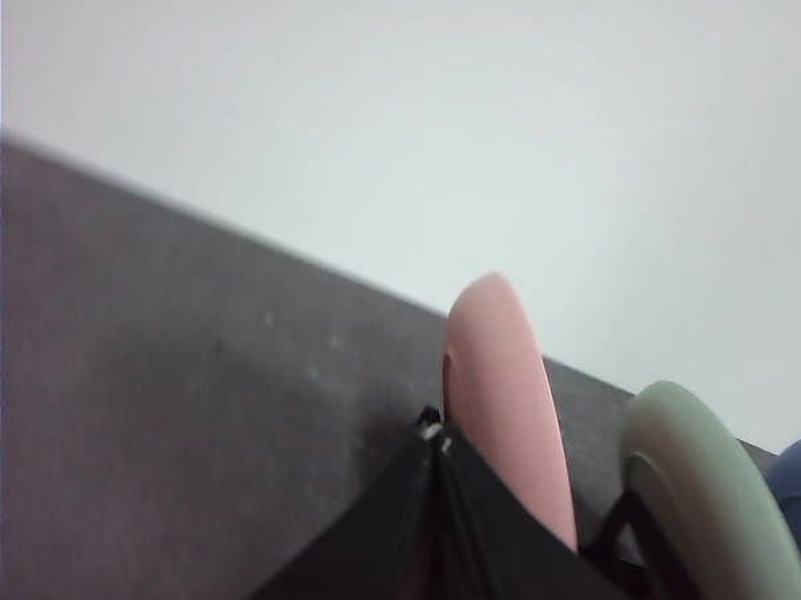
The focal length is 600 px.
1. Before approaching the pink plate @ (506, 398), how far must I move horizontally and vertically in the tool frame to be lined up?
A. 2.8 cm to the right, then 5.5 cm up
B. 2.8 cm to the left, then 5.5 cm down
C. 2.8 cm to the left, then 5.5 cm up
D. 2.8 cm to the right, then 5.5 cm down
D
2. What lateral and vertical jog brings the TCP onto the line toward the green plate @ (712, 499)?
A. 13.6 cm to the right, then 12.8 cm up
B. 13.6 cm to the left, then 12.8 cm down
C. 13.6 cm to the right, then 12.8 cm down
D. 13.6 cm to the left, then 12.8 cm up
C
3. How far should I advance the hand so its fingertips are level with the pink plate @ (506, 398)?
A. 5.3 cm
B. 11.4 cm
B
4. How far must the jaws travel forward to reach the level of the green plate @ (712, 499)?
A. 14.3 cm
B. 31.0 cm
A
